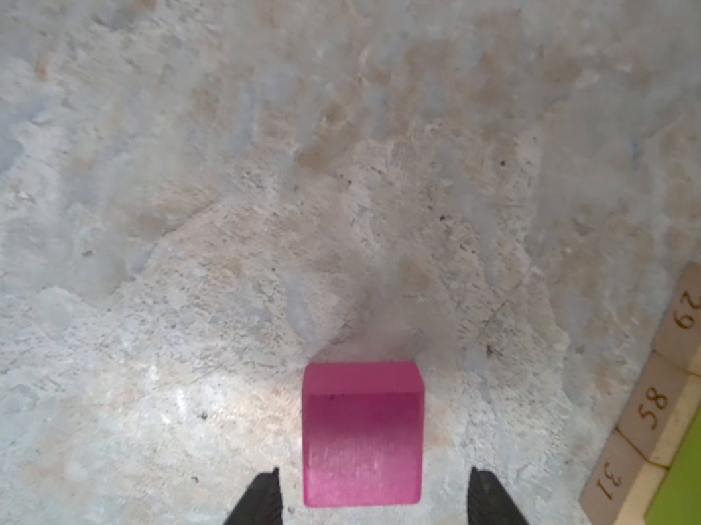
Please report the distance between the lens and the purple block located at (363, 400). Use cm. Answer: 10.7 cm
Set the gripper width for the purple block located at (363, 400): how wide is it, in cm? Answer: 2.9 cm
